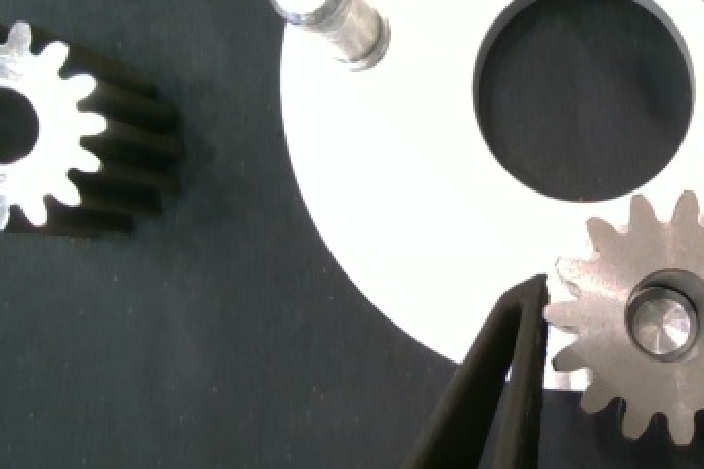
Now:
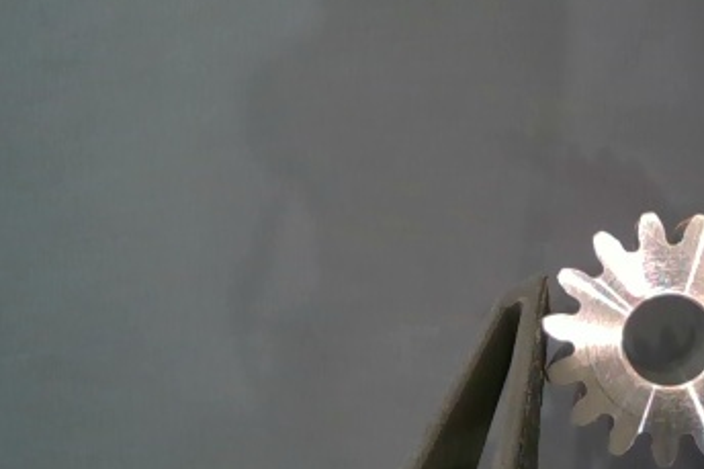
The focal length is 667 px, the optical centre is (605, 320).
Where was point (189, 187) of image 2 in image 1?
out of view
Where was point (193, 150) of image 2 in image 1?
out of view
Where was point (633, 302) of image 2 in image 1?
moved
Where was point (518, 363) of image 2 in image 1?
on the gripper
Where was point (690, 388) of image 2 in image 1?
moved
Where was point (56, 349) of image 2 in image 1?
out of view
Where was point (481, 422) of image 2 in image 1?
on the gripper
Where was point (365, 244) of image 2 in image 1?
out of view
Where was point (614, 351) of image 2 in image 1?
moved
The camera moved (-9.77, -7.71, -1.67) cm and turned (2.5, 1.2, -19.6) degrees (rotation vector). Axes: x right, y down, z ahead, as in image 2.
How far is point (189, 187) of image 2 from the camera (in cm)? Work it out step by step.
Match in image 1: out of view, so can't triangulate
Estimated depth ≈ 17.0 cm
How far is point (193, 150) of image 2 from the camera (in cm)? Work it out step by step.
Match in image 1: out of view, so can't triangulate
Estimated depth ≈ 17.0 cm
